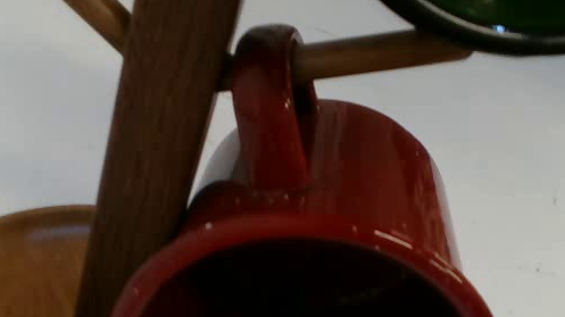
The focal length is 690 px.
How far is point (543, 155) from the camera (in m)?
0.53
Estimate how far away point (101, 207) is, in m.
0.19
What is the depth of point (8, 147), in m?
0.35
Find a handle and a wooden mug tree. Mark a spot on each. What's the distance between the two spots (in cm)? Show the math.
Handle: at (274, 109), depth ≈ 16.4 cm
Wooden mug tree: at (173, 41), depth ≈ 16.3 cm
Gap in the image plane ≈ 2.9 cm
Depth gap = 16.4 − 16.3 = 0.1 cm
Straight-line distance = √(gap in the image plane² + depth gap²) = √(2.9² + 0.1²) = 2.9 cm
